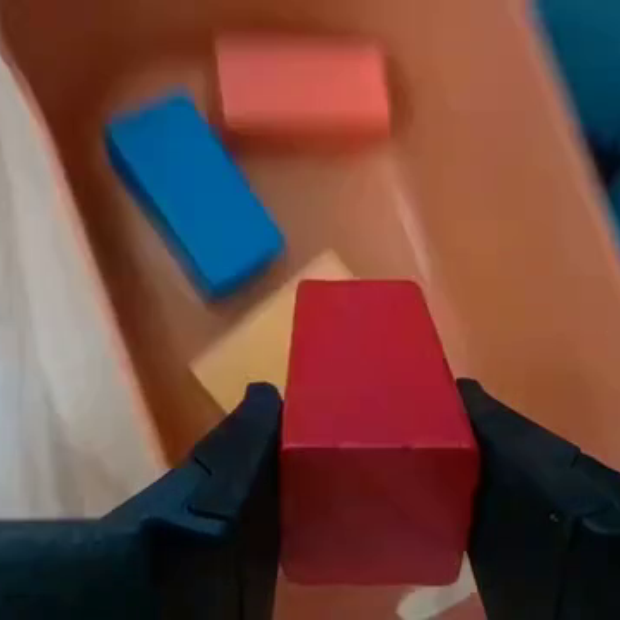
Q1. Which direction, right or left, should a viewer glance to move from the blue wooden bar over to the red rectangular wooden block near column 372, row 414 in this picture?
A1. right

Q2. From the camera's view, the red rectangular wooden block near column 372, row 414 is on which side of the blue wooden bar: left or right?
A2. right

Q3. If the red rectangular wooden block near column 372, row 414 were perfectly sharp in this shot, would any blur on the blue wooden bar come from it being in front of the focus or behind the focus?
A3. behind the focus

